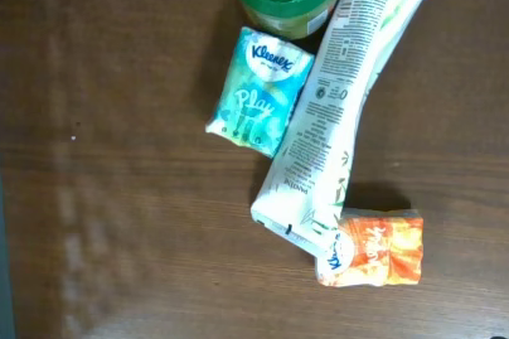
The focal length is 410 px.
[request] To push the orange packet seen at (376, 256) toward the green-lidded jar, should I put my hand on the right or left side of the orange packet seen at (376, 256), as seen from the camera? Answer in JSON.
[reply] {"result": "right"}
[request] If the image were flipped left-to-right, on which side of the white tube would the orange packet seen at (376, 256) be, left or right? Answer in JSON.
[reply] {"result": "left"}
